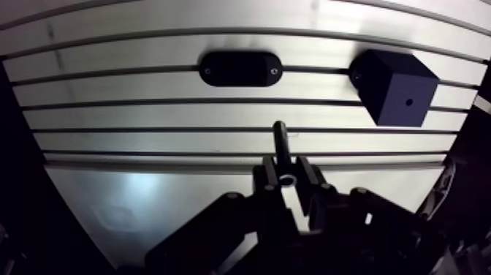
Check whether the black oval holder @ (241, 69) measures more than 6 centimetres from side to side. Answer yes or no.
no
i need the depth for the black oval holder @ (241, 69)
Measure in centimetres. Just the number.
32.9
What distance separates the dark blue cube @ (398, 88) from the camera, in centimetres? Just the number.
28.0
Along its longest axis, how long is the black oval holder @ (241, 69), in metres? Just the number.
0.105
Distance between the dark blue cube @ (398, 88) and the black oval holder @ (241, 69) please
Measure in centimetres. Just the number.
18.9
